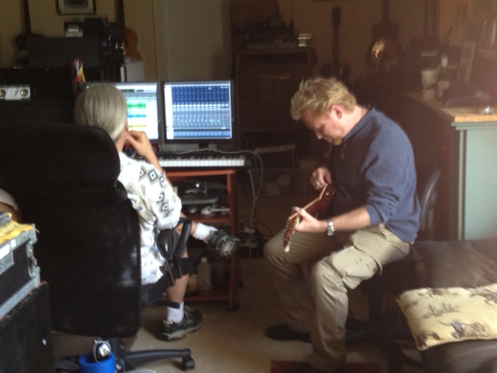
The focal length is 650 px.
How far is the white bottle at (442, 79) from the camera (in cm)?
319.9
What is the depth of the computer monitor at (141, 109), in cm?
315.6
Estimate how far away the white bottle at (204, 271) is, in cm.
311.5
